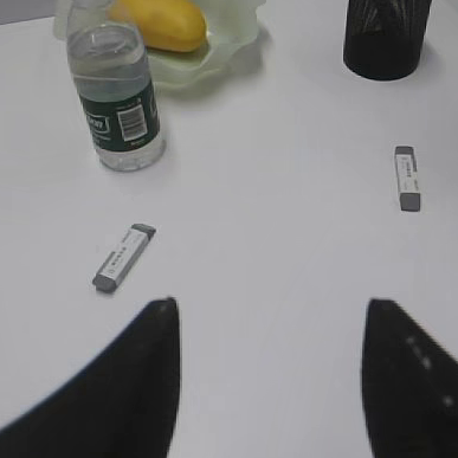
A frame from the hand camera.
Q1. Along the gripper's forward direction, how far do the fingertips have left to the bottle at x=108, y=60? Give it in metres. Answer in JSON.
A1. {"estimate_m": 0.331}

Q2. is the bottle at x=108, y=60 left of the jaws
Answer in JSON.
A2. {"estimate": true}

